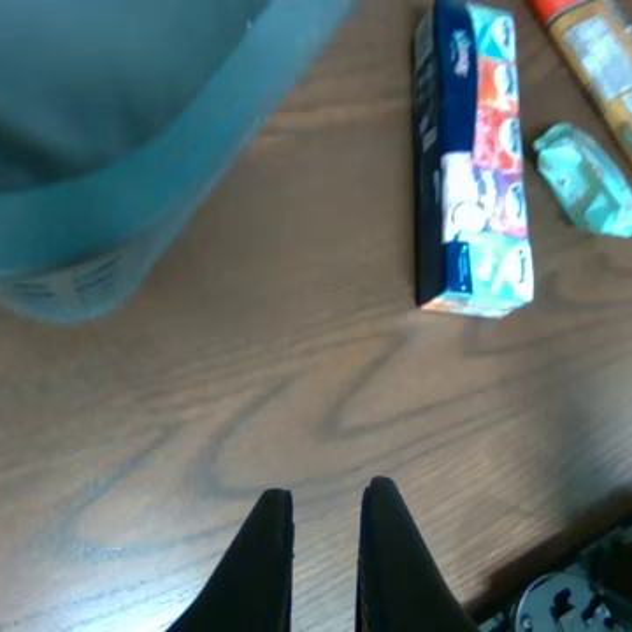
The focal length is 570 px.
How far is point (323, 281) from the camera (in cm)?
44.4
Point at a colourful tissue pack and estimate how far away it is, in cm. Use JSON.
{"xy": [473, 227], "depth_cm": 42.5}
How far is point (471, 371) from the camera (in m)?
0.460
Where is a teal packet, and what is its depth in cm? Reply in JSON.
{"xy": [588, 185], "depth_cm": 49.7}
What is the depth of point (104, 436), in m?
0.372
